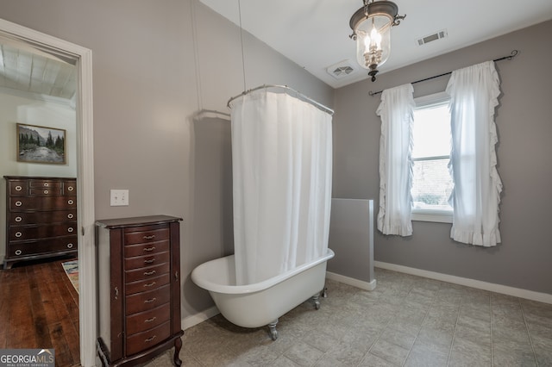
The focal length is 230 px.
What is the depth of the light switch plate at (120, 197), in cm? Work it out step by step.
Edge pixels: (110, 197), (128, 197)
Physical size: about 13.0 cm
Size in pixels = 128 - 110 = 18 px
Distance = focal length * physical size / size in pixels = 230 * 13.0 / 18 = 166.1 cm
